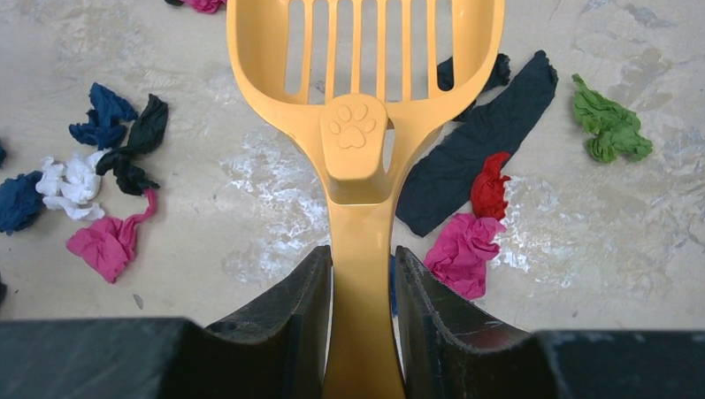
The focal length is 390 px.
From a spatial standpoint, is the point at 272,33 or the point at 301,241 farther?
the point at 301,241

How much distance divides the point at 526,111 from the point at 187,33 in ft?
1.003

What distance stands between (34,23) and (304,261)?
42.5 cm

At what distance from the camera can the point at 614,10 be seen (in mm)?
312

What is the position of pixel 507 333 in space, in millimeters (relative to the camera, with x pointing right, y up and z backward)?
(28, -25, -69)

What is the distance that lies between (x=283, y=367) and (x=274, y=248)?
259 mm

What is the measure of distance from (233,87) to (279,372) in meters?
0.323

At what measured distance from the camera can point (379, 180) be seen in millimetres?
111

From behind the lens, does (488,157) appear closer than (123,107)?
Yes

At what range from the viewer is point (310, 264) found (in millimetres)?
123

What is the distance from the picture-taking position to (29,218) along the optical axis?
0.339 metres

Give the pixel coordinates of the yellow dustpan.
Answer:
(364, 62)

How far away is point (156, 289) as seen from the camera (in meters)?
0.325

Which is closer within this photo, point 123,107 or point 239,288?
point 239,288

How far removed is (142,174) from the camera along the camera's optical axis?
325mm

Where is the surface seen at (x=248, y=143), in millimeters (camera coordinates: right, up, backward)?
(-89, 48, -334)

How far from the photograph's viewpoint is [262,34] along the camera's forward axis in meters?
0.161

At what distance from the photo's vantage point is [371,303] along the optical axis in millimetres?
117
